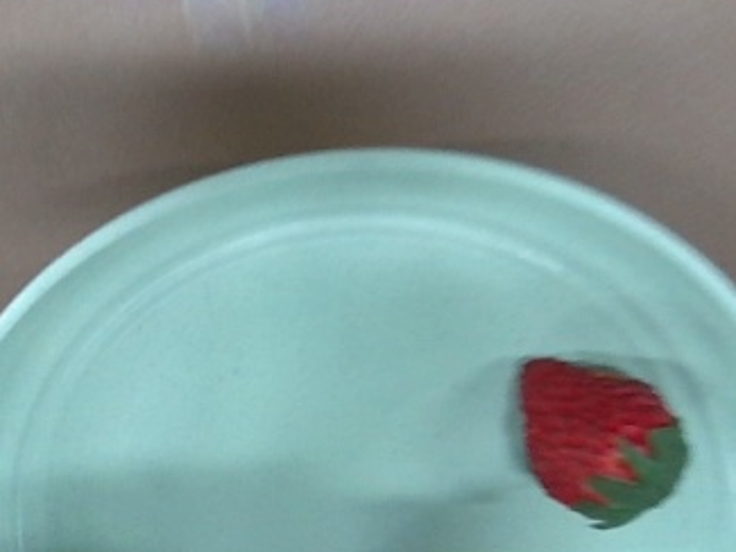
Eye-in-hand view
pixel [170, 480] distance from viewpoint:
198 mm
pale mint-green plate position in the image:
[245, 387]
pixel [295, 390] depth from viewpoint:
194 mm
